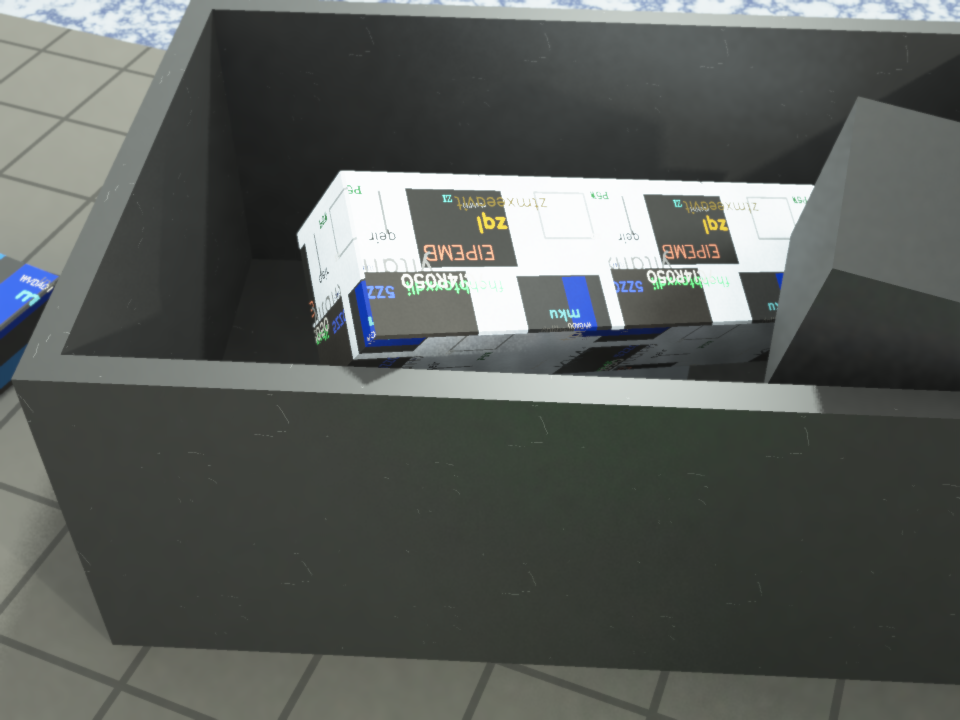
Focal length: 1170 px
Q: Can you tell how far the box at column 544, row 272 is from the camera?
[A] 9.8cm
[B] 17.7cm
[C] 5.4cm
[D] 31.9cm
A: [D]
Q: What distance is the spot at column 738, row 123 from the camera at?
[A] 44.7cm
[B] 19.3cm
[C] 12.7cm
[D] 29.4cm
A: [A]
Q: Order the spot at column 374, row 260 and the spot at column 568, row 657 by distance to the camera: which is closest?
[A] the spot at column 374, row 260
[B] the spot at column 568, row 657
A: [A]
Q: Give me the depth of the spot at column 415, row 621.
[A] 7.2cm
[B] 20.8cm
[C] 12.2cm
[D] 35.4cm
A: [D]
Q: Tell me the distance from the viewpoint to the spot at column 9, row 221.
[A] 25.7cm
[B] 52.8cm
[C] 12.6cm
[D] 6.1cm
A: [B]
